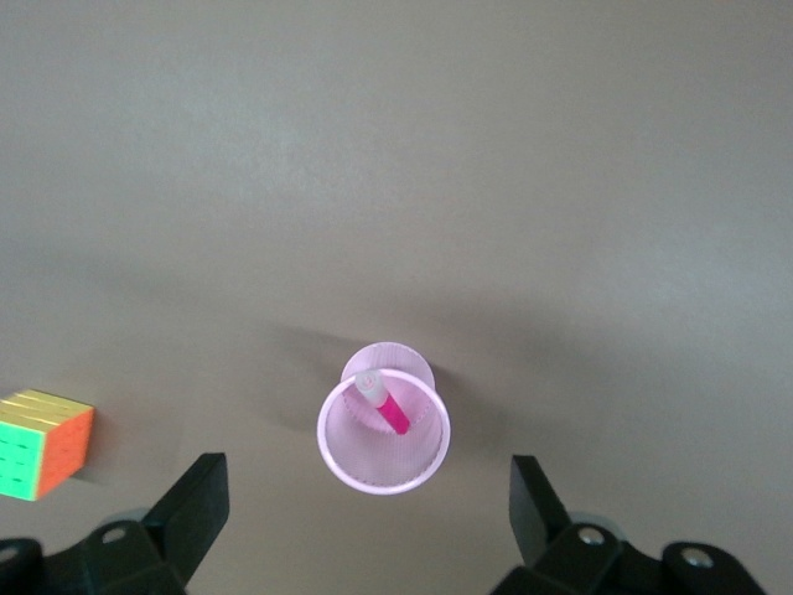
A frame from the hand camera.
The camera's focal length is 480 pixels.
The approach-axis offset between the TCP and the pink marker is 6.2 inches.
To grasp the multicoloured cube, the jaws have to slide left.
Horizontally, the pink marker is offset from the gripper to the left.
